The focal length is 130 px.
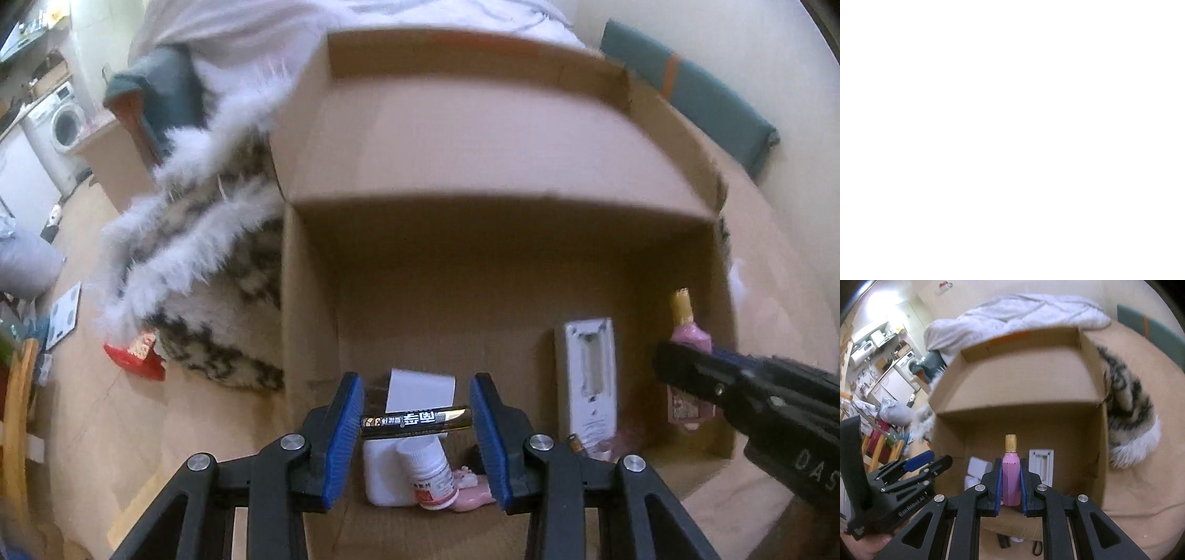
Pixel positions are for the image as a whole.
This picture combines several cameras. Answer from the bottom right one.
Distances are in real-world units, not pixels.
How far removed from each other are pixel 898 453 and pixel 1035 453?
1487 mm

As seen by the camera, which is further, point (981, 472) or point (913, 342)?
point (913, 342)

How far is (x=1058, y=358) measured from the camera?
0.202 meters

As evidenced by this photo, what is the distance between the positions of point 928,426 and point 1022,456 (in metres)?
0.261

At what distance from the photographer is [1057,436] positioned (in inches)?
9.46

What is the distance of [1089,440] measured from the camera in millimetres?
203

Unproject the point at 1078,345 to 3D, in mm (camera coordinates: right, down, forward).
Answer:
(137, -174, 210)

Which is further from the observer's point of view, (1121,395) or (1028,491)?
(1121,395)

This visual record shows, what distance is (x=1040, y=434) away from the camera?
25.2cm

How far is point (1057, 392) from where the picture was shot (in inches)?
6.27

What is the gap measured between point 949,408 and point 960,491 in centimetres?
19.2

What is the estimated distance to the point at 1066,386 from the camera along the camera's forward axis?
6.30 inches

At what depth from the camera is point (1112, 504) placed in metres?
0.168

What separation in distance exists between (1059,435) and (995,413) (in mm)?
124

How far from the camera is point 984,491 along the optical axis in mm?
76

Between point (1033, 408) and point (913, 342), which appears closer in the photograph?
point (1033, 408)

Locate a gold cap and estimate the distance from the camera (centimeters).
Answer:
[1011,444], 11.7 centimeters

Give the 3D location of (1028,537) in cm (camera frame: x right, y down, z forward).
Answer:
(2.2, 14.4, 13.2)

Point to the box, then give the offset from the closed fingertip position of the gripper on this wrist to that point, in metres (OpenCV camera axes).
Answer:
(1018, 383), offset (0.009, -0.105, 0.062)
